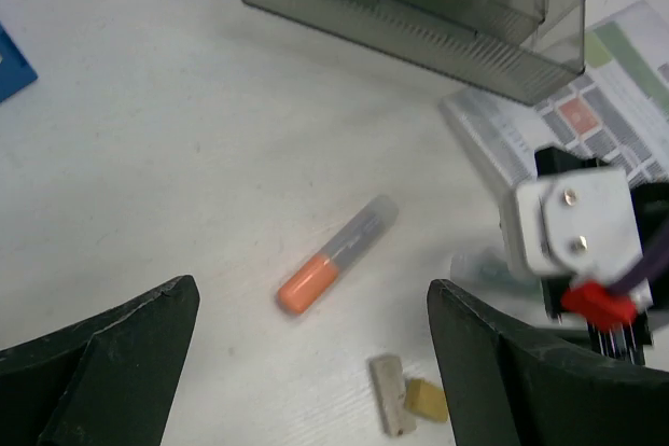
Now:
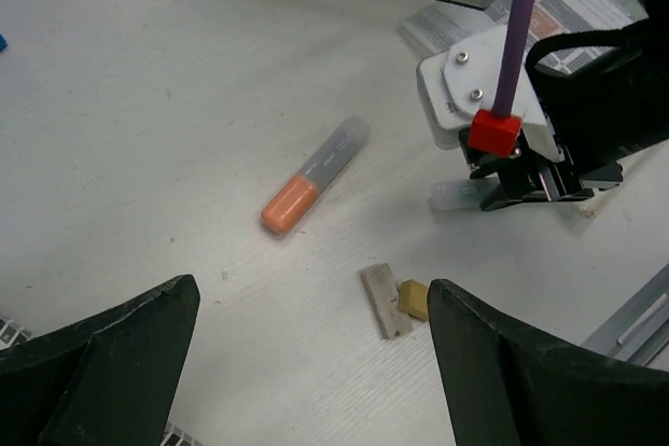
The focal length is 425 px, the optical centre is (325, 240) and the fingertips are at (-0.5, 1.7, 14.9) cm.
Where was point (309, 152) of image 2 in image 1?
[333, 227]
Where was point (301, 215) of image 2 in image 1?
[317, 295]
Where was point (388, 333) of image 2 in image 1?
[390, 430]
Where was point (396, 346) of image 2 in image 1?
[397, 444]
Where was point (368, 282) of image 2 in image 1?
[377, 374]
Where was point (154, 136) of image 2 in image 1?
[178, 192]
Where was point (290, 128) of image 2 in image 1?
[318, 199]
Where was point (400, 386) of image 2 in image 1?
out of view
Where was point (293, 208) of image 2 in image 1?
[311, 289]
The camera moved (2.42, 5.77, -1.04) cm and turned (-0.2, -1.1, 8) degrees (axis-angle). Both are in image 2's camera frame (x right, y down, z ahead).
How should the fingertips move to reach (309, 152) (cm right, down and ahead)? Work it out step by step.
In image 1: (333, 227)
Lens distortion: small
With the camera's turn undone = (333, 227) rotated by (0.2, 1.1, -8) degrees = (339, 224)
Disparity in y = 224 - 152 = 72 px
Pixels from centre = 224 - 240 = -16 px
Depth = (focal length * move down - pixels from centre * move ahead) / disparity = (425 * 5.77 - (-16) * (-1.04)) / 72 = (2452.25 - 16.64) / 72 = 2435.61 / 72 = 33.8 cm
Right of the camera = (x - centre x) * depth / focal length = (309 - 325) * 33.8 / 425 = -1.3 cm
Down from the camera = (y - centre y) * depth / focal length = (152 - 240) * 33.8 / 425 = -7.0 cm
From the fingertips = (right, down, depth) - fingertips = (-1.3, -7.0, 33.8) - (-0.5, 1.7, 14.9) = (-0.8, -8.7, 18.9) cm
Between the fingers? no
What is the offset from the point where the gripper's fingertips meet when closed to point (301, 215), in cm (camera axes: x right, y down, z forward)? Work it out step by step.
In image 1: (317, 295)
Lens distortion: small
With the camera's turn undone = (317, 295) rotated by (0.2, 1.1, -8) degrees = (333, 294)
Disparity in y = 294 - 215 = 79 px
Pixels from centre = 294 - 240 = 54 px
Depth = (focal length * move down - pixels from centre * move ahead) / disparity = (425 * 5.77 - 54 * (-1.04)) / 79 = (2452.25 - (-56.16)) / 79 = 2508.41 / 79 = 31.8 cm
Right of the camera = (x - centre x) * depth / focal length = (301 - 325) * 31.8 / 425 = -1.8 cm
Down from the camera = (y - centre y) * depth / focal length = (215 - 240) * 31.8 / 425 = -1.9 cm
From the fingertips = (right, down, depth) - fingertips = (-1.8, -1.9, 31.8) - (-0.5, 1.7, 14.9) = (-1.3, -3.6, 16.9) cm
Between the fingers? no
